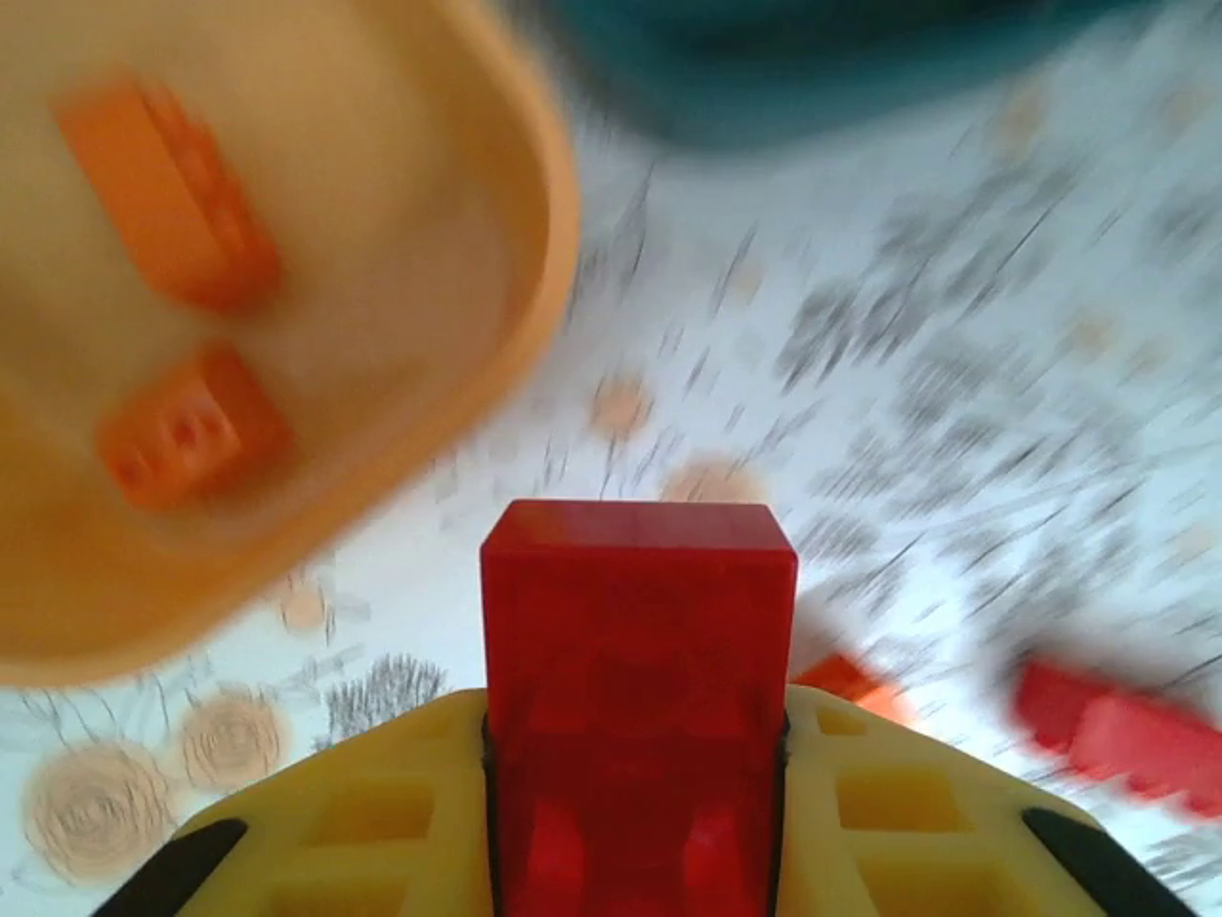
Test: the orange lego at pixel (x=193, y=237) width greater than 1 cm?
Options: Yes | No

Yes

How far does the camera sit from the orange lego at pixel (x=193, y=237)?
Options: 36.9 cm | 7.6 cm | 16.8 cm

16.8 cm

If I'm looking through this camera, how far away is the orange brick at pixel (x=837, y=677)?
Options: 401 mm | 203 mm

203 mm

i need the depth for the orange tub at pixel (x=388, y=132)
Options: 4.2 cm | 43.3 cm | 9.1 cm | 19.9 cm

19.9 cm

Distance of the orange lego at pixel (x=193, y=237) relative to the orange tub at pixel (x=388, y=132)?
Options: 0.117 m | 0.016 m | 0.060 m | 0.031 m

0.060 m

